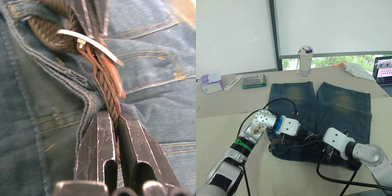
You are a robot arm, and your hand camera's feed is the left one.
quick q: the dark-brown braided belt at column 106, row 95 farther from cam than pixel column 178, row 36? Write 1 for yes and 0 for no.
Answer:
0
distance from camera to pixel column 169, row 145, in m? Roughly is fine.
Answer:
0.15 m
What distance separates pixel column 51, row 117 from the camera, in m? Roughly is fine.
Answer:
0.13 m
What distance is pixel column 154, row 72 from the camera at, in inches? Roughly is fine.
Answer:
7 in
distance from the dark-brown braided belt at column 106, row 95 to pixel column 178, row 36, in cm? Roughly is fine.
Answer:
19 cm
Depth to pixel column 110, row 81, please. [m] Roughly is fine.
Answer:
0.10 m
